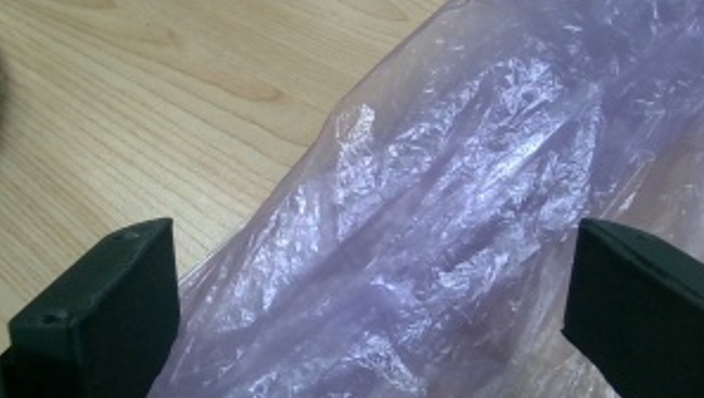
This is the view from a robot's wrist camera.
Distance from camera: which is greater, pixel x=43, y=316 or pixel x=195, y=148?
pixel x=195, y=148
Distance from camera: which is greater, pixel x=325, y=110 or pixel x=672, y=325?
pixel x=325, y=110
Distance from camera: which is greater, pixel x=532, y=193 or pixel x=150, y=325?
pixel x=532, y=193
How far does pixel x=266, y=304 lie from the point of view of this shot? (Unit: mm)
127
